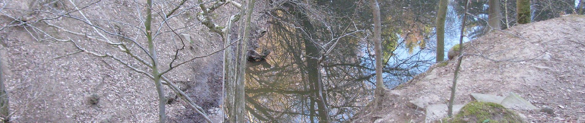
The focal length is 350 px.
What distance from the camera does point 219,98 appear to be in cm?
913

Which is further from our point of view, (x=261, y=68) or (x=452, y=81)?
(x=261, y=68)

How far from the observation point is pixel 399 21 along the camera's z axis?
49.7 ft

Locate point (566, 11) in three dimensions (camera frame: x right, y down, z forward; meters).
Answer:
(10.46, -1.90, 13.33)

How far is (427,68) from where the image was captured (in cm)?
1059

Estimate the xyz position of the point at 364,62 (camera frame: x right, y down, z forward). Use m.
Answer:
(2.37, 0.03, 11.52)

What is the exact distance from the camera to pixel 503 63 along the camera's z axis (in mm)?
6895

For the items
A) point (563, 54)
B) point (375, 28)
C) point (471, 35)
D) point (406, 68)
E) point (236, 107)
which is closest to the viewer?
point (236, 107)

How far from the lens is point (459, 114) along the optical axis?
4.75 meters

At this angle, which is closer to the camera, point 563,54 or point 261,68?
point 563,54

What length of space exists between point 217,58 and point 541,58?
8.29 meters

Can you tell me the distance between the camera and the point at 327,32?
13758mm

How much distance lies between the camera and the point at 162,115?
418 centimetres

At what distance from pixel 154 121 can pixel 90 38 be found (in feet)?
12.2

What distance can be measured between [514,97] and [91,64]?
7944 millimetres

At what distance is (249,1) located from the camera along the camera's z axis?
4.70 metres

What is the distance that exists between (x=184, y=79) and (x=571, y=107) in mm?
7853

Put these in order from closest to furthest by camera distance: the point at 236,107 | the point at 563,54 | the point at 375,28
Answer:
the point at 236,107 < the point at 375,28 < the point at 563,54

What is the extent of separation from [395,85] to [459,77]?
2426mm

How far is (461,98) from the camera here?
593 centimetres

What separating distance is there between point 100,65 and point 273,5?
6092mm

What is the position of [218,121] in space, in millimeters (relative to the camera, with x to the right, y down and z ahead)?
(-1676, 1356, 7898)
